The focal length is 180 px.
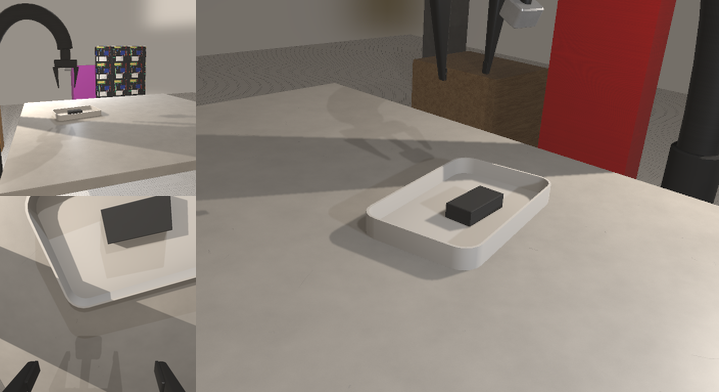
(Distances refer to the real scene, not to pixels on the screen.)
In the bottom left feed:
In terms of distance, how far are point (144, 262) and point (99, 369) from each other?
0.681 ft

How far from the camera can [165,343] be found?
288 millimetres

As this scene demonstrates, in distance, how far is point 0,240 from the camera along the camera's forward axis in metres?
0.234

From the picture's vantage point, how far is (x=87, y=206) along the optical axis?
0.678ft

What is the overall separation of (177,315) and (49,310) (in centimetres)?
19.4

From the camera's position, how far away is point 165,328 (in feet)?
0.902

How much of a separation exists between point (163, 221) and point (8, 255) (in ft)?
0.652

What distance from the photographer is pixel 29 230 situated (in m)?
0.226

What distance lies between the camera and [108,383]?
0.337 m

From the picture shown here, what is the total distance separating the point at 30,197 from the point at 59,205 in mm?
34

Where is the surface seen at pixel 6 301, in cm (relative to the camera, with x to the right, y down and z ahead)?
(-13.7, 1.1, 27.4)

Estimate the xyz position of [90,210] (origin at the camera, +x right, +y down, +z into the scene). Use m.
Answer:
(-0.009, -0.097, 0.208)

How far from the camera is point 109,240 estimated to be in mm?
201

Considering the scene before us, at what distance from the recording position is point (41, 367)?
0.330 meters

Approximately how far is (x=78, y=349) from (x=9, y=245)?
19.1 cm

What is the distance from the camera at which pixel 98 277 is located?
0.797ft

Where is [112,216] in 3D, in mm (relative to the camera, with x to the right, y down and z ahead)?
(16, -83, 190)
